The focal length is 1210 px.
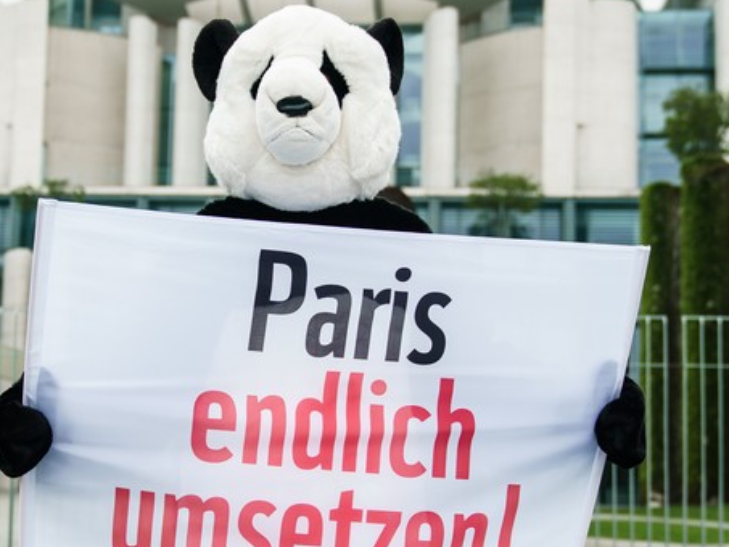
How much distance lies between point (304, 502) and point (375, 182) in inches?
31.7

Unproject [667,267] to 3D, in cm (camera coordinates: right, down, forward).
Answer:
(621, -10, 2522)

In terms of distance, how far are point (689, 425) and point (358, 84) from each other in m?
7.97

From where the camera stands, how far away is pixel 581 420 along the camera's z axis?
2.71m

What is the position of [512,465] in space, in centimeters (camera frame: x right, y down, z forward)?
(33, 43, 270)

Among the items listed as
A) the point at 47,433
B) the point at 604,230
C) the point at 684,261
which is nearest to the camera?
the point at 47,433

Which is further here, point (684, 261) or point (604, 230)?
point (604, 230)

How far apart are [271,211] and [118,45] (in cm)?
3394

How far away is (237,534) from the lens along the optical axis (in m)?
2.56

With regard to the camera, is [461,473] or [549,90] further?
[549,90]

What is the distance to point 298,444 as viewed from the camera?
2609 millimetres

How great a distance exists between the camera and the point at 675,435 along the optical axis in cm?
1336

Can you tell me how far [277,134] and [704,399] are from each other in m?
7.09

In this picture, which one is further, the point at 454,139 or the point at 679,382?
the point at 454,139

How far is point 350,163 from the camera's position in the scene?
2.85 metres

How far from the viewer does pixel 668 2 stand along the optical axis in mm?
39982

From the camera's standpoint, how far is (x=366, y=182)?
9.44 ft

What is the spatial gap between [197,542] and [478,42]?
1319 inches

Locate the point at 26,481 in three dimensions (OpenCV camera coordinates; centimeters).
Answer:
(-72, 45, 254)

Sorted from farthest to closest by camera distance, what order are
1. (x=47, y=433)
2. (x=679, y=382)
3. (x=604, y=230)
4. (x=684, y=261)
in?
(x=604, y=230) > (x=684, y=261) > (x=679, y=382) > (x=47, y=433)

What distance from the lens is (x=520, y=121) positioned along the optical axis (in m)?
33.8

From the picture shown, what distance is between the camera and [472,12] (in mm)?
37403

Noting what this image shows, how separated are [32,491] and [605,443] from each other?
1.24 metres
